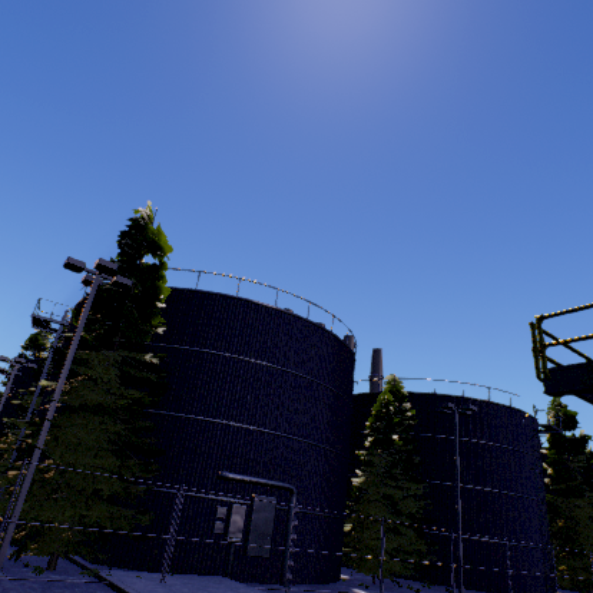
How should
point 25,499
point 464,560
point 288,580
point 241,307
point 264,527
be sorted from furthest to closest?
point 464,560, point 241,307, point 264,527, point 288,580, point 25,499

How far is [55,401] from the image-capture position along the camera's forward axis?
15.0 metres

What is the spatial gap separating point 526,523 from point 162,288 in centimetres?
2957

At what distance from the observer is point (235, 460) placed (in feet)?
65.8

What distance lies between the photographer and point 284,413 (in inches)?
865

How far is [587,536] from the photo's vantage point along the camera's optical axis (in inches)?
1522

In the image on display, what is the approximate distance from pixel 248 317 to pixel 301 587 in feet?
39.7

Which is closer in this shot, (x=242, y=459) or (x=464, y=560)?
(x=242, y=459)

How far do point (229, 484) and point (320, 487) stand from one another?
511cm

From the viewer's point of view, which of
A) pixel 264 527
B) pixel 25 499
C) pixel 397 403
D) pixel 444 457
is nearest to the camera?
pixel 25 499

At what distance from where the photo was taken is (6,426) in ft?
110

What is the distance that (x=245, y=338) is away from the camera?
73.4 feet

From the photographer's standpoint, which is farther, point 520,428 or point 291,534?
point 520,428

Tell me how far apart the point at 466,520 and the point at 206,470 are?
65.8 ft

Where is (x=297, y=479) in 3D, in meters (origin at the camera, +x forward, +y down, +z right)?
(21.43, 8.65, 0.00)

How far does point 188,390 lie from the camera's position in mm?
20717

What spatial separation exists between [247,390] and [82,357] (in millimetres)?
7736

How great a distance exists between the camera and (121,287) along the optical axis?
1778 cm

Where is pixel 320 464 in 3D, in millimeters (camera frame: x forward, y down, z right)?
(22819, 8489, 1137)

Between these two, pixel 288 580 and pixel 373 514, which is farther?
pixel 373 514

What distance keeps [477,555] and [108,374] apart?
26402mm

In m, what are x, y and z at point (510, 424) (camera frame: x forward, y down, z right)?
(34.33, 9.65, 15.80)

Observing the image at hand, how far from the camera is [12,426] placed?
31.0 m
